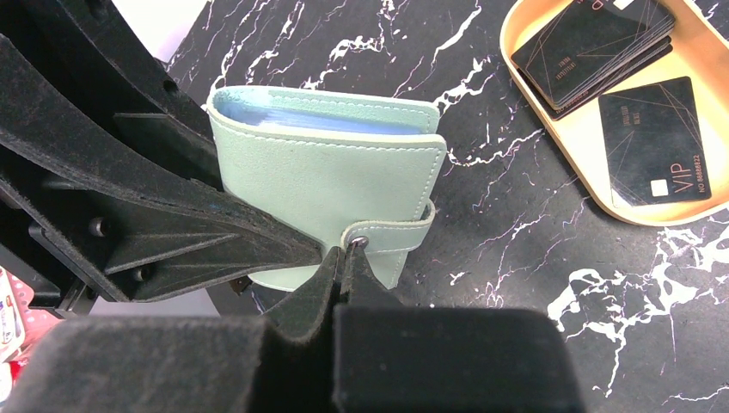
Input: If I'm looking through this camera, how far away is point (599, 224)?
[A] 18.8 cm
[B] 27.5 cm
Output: B
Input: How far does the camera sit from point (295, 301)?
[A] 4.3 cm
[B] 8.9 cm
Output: B
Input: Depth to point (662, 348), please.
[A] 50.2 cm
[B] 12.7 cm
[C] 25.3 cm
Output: C
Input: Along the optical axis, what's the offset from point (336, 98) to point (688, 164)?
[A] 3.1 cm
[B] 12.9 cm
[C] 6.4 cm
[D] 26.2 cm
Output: B
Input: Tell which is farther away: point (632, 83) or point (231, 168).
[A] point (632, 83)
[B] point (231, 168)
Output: A
